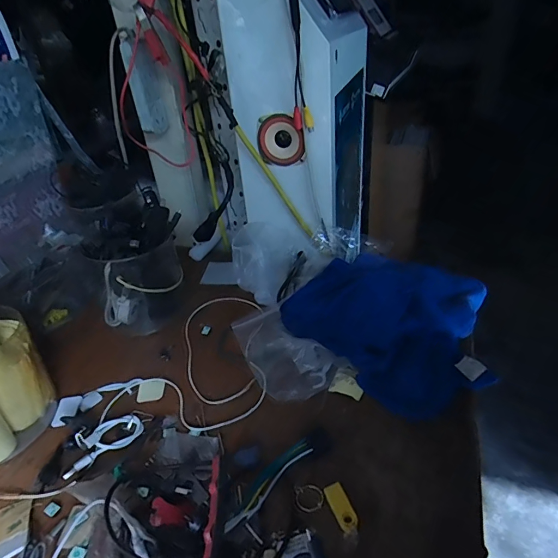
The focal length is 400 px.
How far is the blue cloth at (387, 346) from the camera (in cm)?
52.3
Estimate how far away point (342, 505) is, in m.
0.350
